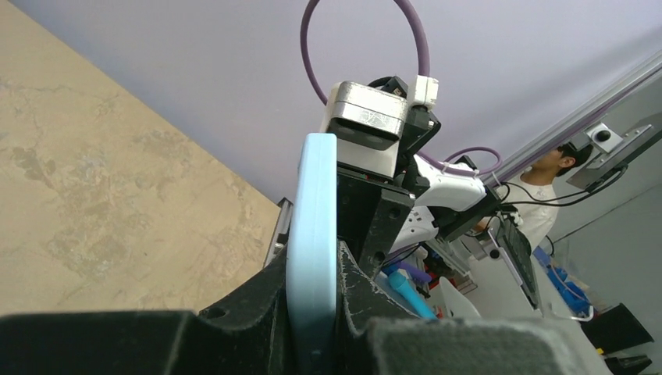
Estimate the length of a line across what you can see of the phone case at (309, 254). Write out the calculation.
True span ≈ 1.3 cm
Endpoints: (286, 254), (336, 254)
Span in the image = 336 - 286 = 50 px
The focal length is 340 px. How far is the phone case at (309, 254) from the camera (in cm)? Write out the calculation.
Distance from the camera = focal length · true span / span in the image = 340 · 1.3 / 50 = 8.8 cm
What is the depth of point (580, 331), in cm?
211.2
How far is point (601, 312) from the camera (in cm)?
214.0
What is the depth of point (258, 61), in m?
0.69
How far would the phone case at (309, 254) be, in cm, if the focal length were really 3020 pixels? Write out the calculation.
Distance from the camera = focal length · true span / span in the image = 3020 · 1.3 / 50 = 78.5 cm
